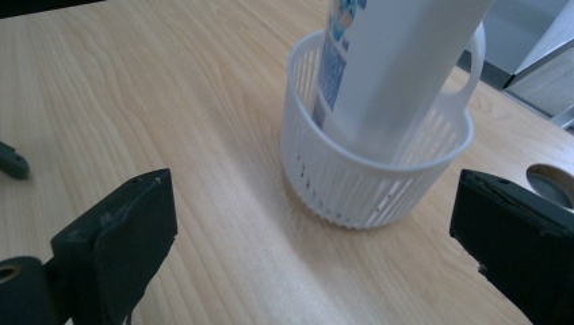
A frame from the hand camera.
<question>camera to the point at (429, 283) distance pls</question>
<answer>approximately 20.3 centimetres</answer>
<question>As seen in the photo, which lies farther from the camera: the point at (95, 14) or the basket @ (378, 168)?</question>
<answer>the point at (95, 14)</answer>
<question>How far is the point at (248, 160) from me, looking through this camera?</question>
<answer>approximately 26.2 centimetres</answer>
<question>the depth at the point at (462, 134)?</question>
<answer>approximately 17.0 centimetres</answer>
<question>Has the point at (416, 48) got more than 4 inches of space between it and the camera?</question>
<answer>yes</answer>
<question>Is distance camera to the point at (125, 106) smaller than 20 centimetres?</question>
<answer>no</answer>
